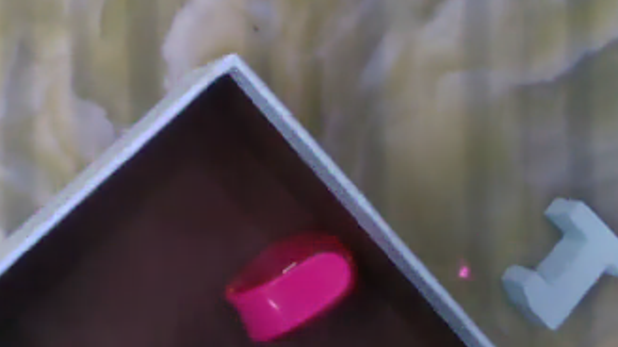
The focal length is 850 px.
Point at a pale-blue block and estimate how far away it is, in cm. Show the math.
Pixel: (545, 291)
Endpoints: (523, 309), (605, 227)
Size in pixels = √((605 - 523)² + (309 - 227)²) = 116 px
True size ≈ 4.1 cm
Distance = focal length · true size / size in pixels = 850 · 4.1 / 116 = 30.0 cm
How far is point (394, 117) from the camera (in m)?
0.298
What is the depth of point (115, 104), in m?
0.278
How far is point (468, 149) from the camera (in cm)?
30.3
